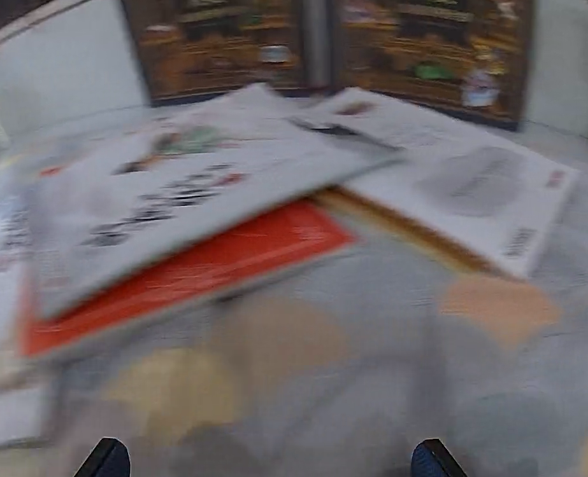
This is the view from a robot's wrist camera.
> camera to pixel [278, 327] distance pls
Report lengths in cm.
16.0
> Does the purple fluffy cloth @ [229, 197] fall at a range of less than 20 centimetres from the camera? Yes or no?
not in the image
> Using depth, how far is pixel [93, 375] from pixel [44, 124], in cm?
53.8
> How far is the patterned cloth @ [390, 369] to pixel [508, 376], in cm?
5.0
